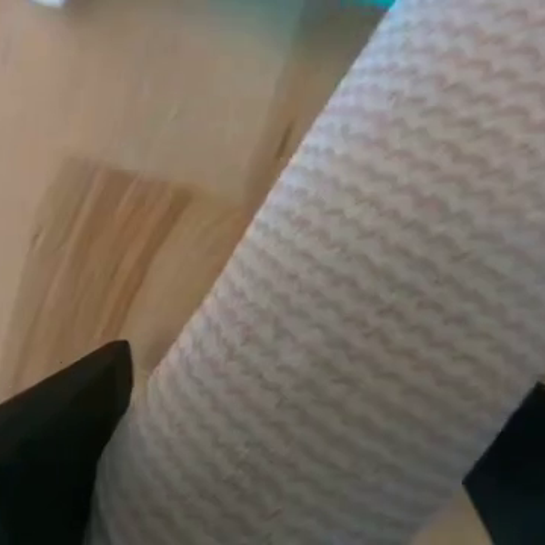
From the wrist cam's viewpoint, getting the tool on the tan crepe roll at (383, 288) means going up.
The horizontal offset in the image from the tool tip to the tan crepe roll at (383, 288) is 1.0 centimetres right.
